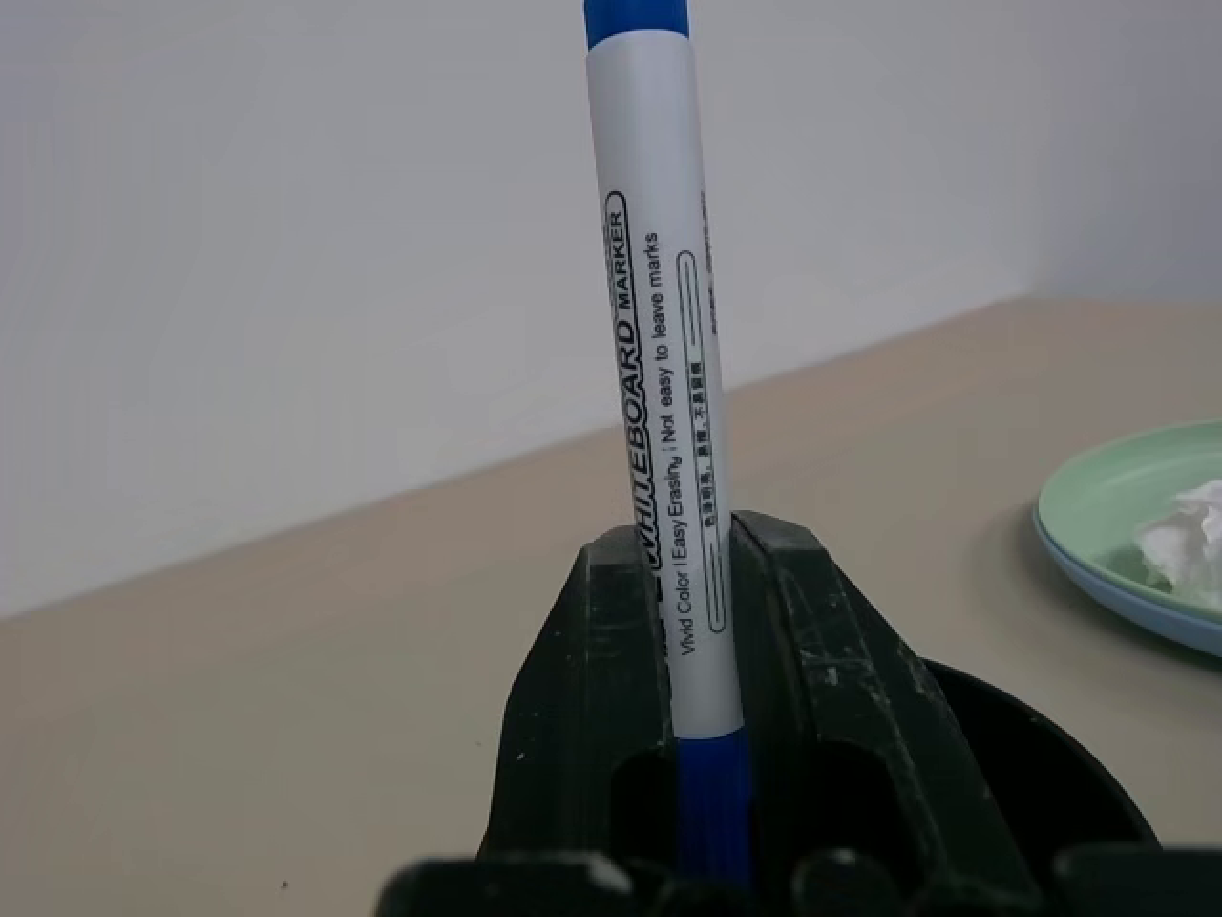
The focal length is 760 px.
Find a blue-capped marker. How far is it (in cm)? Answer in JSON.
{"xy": [638, 65], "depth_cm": 7.9}
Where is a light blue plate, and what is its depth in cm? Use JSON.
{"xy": [1194, 631], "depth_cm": 25.1}
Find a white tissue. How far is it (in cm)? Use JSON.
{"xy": [1180, 545], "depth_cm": 30.7}
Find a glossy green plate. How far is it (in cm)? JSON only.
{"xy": [1121, 486], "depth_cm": 35.9}
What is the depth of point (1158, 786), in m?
0.213
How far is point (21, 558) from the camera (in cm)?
49.3
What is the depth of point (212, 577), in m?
0.503
